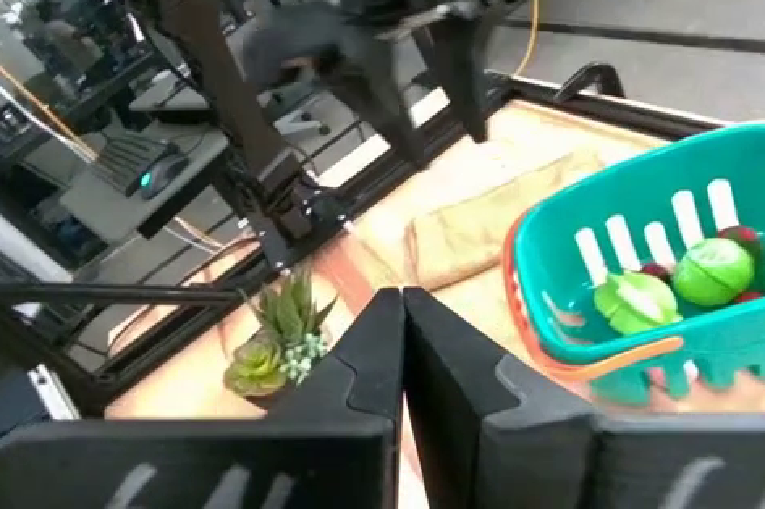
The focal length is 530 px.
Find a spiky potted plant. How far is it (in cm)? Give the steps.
Position in the image: (275, 357)
Endpoints: (263, 406), (302, 271)
Apparent span = sqrt((302 - 263)**2 + (406 - 271)**2) = 141 px
Physical span ~ 13.3 cm
Depth = focal length * physical span / apparent span = 530 * 13.3 / 141 = 50.0 cm
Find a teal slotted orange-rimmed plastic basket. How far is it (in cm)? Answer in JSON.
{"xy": [764, 176], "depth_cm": 39.0}
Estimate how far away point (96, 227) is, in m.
1.149
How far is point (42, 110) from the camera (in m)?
3.388
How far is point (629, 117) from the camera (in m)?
0.592
